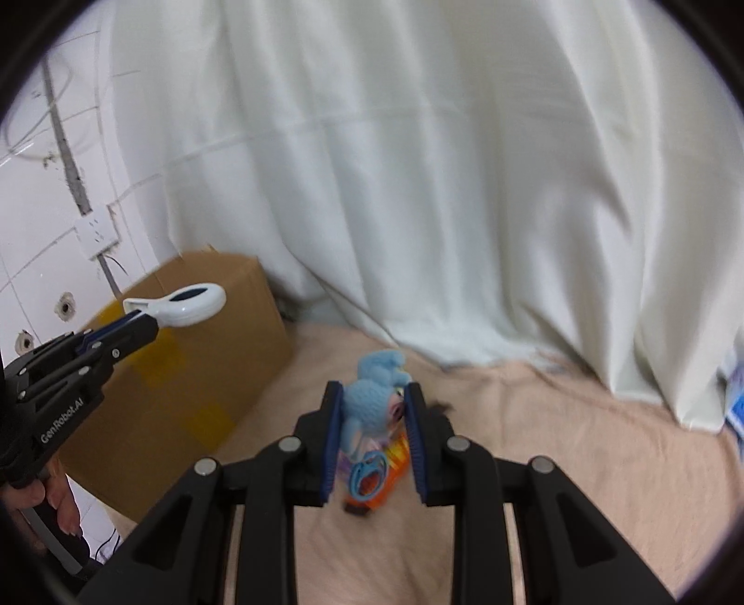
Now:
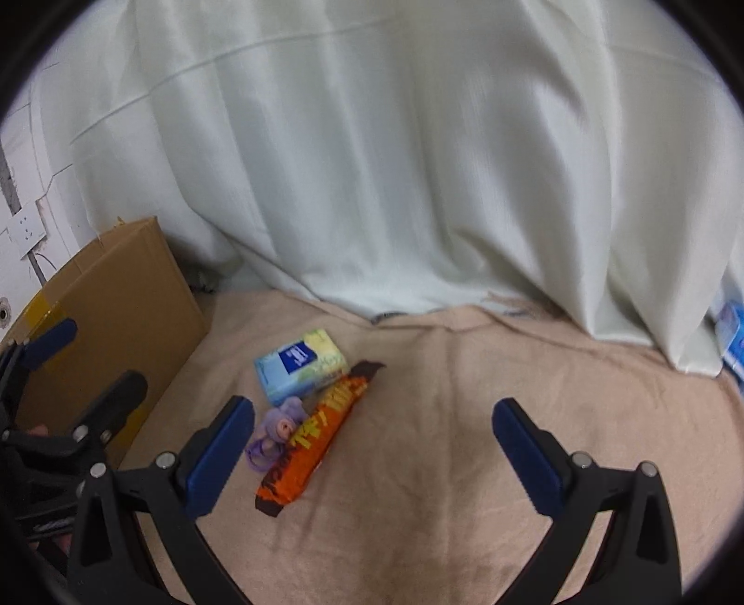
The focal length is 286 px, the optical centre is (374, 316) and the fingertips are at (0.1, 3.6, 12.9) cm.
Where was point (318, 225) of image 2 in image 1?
[404, 284]
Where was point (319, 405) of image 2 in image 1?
[402, 434]
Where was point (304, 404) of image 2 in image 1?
[390, 431]
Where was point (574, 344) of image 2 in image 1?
[598, 401]
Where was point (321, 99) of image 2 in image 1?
[418, 176]
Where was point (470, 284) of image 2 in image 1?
[523, 341]
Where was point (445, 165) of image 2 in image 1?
[516, 251]
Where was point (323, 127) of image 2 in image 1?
[418, 201]
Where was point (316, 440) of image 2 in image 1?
[399, 461]
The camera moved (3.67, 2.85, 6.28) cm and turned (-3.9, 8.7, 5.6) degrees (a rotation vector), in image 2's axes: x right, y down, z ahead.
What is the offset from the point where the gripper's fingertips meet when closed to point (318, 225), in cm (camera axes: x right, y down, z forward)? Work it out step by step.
Same point in image 1: (404, 284)
Lens distortion: too large to triangulate
Depth ~ 27.1 cm
Right of the camera ~ -5.5 cm
Down from the camera ~ -9.0 cm
From the fingertips = (right, down, depth) - fingertips = (-5.5, -9.0, 27.1) - (0.1, 3.6, 12.9) = (-5.6, -12.6, 14.2) cm
Would the fingertips close on that exact spot? no
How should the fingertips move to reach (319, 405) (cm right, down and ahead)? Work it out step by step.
Same point in image 1: (402, 434)
Lens distortion: too large to triangulate
Depth ~ 19.8 cm
Right of the camera ~ -4.0 cm
Down from the camera ~ 6.5 cm
From the fingertips = (right, down, depth) - fingertips = (-4.0, 6.5, 19.8) - (0.1, 3.6, 12.9) = (-4.1, 2.9, 6.9) cm
Would the fingertips close on that exact spot? no
